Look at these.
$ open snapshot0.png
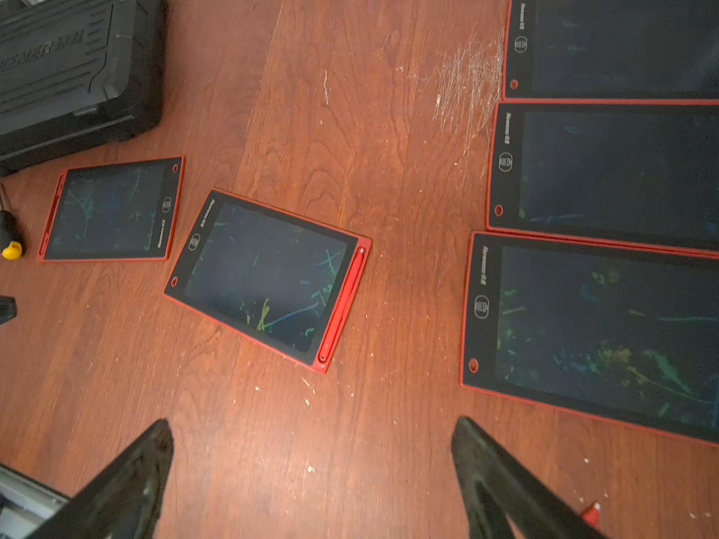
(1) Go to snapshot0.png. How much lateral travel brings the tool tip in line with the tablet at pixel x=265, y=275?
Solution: 0.059 m left.
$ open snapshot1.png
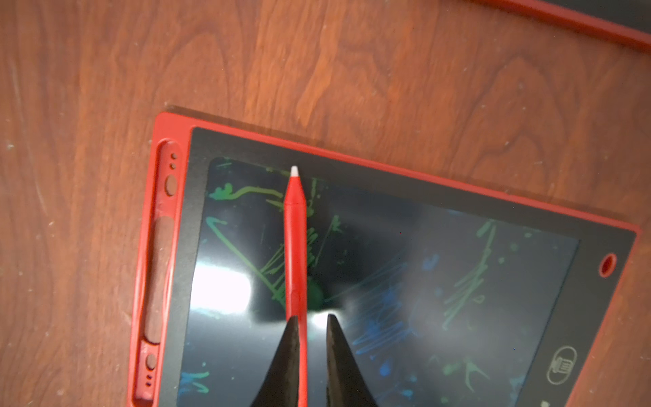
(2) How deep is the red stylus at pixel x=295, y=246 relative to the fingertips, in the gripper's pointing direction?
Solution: 0.013 m or so.
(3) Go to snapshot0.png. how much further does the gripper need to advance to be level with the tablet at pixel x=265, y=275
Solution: About 0.242 m along the axis.
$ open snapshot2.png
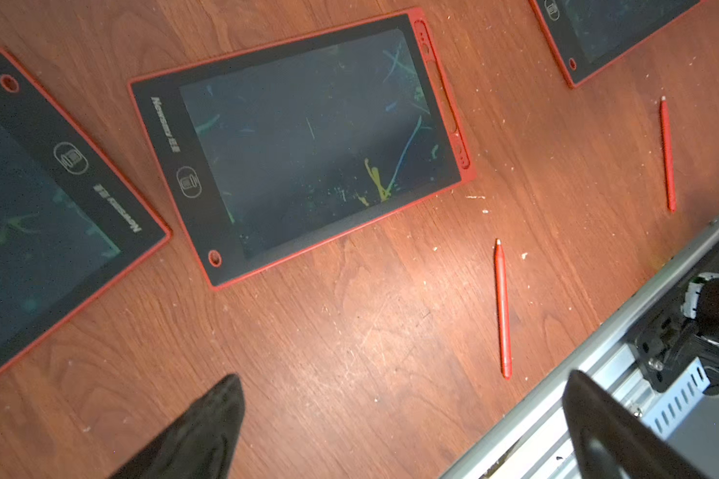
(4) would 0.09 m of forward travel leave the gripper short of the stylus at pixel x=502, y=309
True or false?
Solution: true
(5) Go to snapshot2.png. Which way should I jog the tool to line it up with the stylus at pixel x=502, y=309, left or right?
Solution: The answer is right.
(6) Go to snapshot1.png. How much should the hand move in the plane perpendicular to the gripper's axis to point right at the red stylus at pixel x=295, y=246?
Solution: Adjust 0.009 m left and 0.030 m up.
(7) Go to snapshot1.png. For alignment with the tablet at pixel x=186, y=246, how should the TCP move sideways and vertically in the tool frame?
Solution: 0.057 m left and 0.027 m up should do it.
